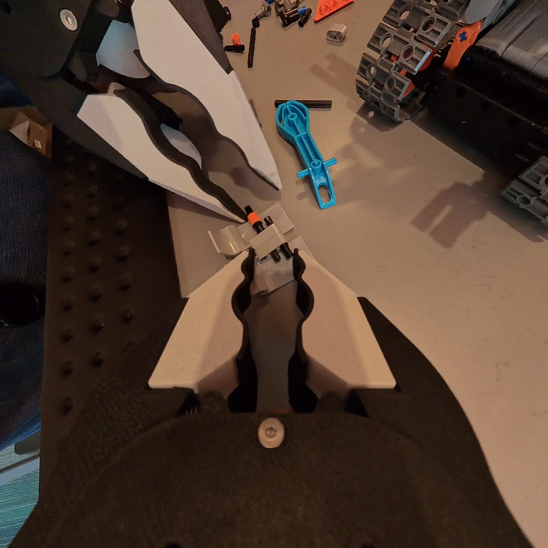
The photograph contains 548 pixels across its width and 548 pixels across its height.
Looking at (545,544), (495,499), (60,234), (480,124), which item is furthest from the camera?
(60,234)

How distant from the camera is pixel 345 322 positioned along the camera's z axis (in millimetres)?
82

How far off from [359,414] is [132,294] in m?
0.150

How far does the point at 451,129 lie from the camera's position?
0.480 feet

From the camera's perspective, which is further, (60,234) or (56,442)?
(60,234)

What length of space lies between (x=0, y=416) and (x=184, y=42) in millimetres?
294

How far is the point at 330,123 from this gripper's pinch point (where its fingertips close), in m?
0.116

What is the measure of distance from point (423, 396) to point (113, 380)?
0.272 feet

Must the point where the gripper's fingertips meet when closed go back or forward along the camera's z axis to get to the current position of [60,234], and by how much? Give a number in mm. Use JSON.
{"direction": "forward", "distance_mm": 27}

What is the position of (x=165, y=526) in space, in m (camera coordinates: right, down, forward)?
(-0.018, 0.042, 0.038)

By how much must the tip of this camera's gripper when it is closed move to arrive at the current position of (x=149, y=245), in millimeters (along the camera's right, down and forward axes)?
(-90, -6, 13)

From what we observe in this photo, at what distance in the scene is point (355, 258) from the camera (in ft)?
0.491

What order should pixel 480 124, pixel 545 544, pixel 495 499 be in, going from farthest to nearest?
pixel 480 124 → pixel 545 544 → pixel 495 499

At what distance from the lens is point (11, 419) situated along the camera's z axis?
0.195 metres

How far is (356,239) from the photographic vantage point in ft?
0.502

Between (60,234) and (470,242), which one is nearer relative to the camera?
(470,242)

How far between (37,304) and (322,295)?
0.717ft

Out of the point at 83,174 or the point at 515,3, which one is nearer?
the point at 515,3

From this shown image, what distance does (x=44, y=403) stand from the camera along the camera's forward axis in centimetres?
14.5

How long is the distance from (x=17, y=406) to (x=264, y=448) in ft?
0.887

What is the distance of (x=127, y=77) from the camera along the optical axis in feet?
0.459

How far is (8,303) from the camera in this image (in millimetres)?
160

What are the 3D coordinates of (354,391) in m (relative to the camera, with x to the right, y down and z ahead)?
(0.022, 0.032, 0.062)

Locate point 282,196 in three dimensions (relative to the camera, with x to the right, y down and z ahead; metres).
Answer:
(0.006, -0.058, 0.173)

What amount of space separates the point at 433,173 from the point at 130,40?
191 millimetres

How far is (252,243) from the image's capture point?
155mm

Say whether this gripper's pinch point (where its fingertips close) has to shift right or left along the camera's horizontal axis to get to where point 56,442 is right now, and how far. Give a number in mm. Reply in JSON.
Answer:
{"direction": "left", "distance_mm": 129}
